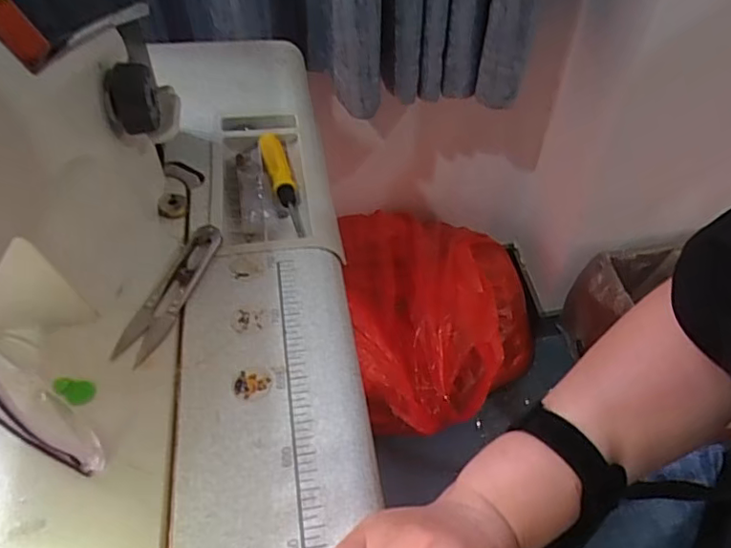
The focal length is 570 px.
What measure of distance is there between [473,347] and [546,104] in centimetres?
51.5

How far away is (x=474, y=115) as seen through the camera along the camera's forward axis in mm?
1053

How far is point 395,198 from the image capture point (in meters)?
1.17

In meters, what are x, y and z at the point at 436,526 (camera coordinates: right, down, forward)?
(0.034, 0.121, 0.272)

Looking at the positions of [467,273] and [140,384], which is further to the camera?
[467,273]

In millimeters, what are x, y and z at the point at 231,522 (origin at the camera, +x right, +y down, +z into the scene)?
(-69, 130, 301)

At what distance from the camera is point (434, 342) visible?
887mm

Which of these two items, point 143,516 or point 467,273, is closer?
point 143,516

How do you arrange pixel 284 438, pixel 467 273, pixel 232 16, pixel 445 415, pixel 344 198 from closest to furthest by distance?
1. pixel 284 438
2. pixel 232 16
3. pixel 445 415
4. pixel 467 273
5. pixel 344 198

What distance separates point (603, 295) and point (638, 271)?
114 millimetres

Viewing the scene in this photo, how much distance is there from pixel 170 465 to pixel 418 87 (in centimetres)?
64.5

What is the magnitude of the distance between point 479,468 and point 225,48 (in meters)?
0.53

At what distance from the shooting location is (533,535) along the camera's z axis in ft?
0.99

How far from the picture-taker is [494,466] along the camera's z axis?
323 millimetres

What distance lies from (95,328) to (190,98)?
28.2cm

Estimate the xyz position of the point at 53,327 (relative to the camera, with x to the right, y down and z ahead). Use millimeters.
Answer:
(-202, 35, 383)

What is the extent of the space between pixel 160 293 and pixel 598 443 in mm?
299

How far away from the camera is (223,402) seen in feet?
1.14

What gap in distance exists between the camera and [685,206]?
97.6 centimetres

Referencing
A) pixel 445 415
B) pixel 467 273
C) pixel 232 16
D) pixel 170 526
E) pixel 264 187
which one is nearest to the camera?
pixel 170 526

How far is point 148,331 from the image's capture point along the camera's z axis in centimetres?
38.0

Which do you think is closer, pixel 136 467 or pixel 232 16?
pixel 136 467

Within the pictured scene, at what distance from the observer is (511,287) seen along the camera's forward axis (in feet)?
3.59
